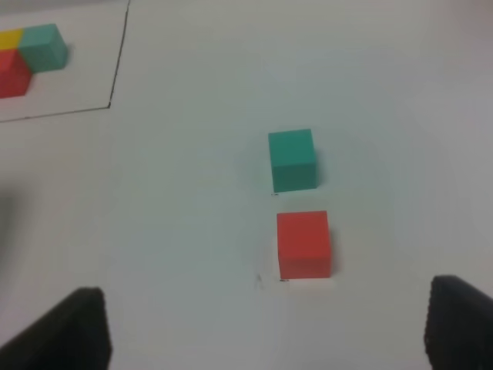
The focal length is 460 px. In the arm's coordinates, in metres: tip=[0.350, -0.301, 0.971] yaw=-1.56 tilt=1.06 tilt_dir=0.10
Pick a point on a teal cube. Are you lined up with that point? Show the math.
Teal cube: at (293, 159)
Where the gripper would land if lowered vertically: below the image
Offset right in the image ≈ 0.009 m
Offset up in the image ≈ 0.212 m
Image right, in the arm's axes = (cos(yaw), sin(yaw)) = (cos(-1.56), sin(-1.56)) = (0.011, -1.000)
Image up, in the arm's axes = (-sin(yaw), cos(yaw)) = (1.000, 0.011)
Move = offset right × image right + offset up × image up = 0.009 × (0.011, -1.000) + 0.212 × (1.000, 0.011) = (0.212, -0.007) m
Goal = tip + move = (0.350, -0.301) + (0.212, -0.007) = (0.562, -0.308) m
Distance to move = √(0.212² + (-0.007)²) = 0.212 m
Lined up (within 0.02 m)? 0.212 ≥ 0.02, so no
